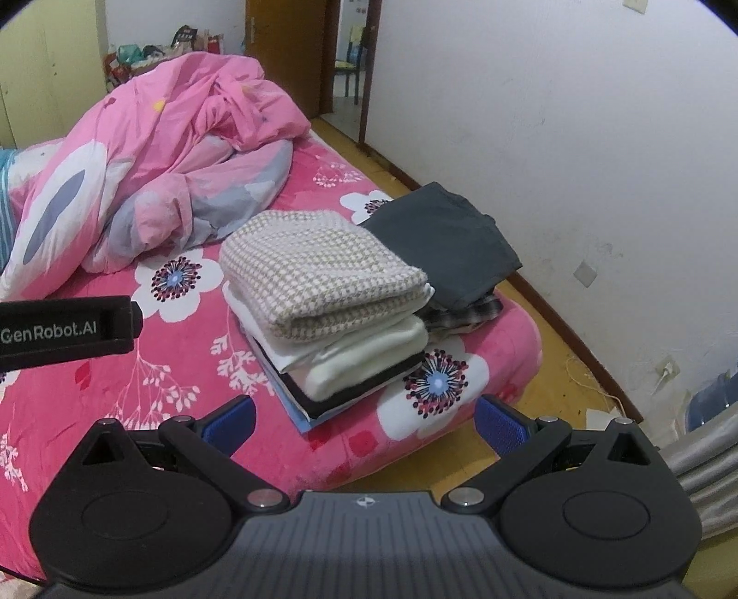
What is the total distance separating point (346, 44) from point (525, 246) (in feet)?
8.86

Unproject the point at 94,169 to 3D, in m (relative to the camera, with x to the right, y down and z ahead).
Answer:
(-0.645, -0.364, 0.602)

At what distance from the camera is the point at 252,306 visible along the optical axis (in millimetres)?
482

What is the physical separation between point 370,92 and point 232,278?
2166 millimetres

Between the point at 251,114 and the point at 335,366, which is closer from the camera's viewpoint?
the point at 335,366

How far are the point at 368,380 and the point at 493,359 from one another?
0.34 m

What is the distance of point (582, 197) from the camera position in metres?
1.21

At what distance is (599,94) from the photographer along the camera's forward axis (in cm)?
90.5

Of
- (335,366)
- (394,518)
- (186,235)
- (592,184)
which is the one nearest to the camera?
(394,518)

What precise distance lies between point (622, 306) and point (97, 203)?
187.6 centimetres

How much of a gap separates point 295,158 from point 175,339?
2.708 ft

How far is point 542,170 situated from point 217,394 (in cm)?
152.8

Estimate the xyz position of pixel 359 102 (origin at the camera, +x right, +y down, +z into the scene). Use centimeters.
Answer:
(-2.9, -205.2, 284.7)

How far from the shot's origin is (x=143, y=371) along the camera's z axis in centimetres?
57.7

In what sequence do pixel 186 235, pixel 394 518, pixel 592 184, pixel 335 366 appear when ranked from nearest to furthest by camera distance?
pixel 394 518
pixel 335 366
pixel 186 235
pixel 592 184

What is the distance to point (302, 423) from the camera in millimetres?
525

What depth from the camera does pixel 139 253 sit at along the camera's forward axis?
0.73m

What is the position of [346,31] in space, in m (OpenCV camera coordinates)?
(-0.157, -2.764, 2.506)

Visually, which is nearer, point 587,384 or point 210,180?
point 210,180

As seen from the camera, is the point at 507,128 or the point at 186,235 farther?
the point at 507,128

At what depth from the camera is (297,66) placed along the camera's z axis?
2168mm

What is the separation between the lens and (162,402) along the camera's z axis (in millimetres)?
546

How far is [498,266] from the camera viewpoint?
29.64 inches
